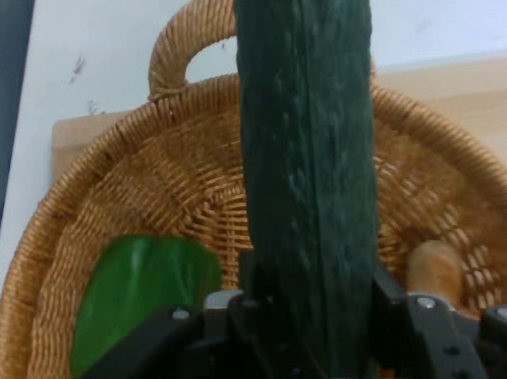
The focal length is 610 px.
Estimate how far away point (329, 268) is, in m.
0.14
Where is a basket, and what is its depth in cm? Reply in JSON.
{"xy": [161, 173], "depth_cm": 34.6}
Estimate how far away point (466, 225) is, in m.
0.30
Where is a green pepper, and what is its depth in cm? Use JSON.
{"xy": [145, 274], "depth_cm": 32.6}
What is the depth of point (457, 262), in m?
0.30
